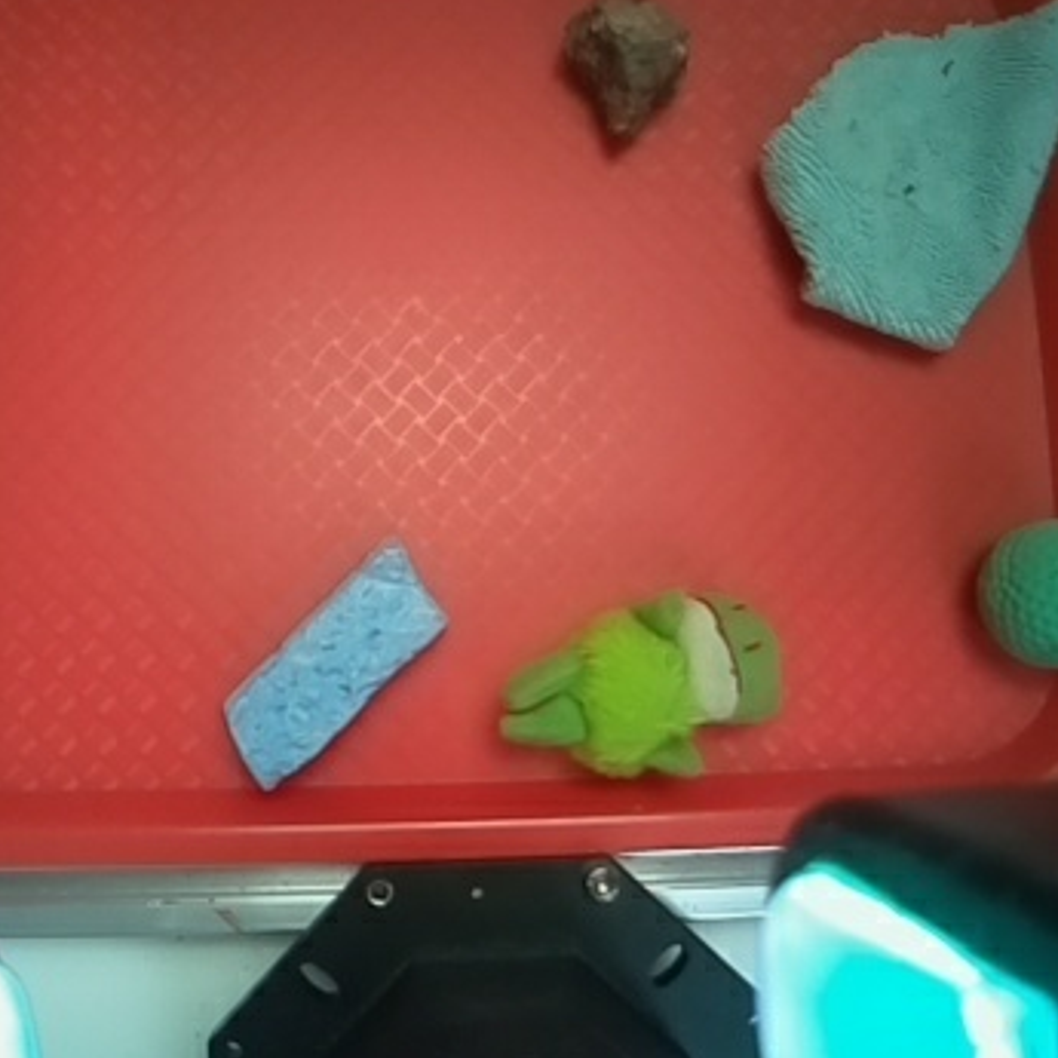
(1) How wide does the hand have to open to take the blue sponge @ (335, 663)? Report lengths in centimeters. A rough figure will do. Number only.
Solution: 3
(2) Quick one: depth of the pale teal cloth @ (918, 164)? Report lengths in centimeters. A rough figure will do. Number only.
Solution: 29
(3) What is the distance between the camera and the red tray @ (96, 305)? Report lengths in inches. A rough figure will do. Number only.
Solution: 11
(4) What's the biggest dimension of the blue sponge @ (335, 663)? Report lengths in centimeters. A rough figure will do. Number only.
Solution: 7
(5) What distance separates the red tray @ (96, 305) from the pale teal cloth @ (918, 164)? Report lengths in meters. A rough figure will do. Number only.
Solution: 0.25
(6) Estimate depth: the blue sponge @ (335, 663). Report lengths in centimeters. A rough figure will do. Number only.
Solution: 27
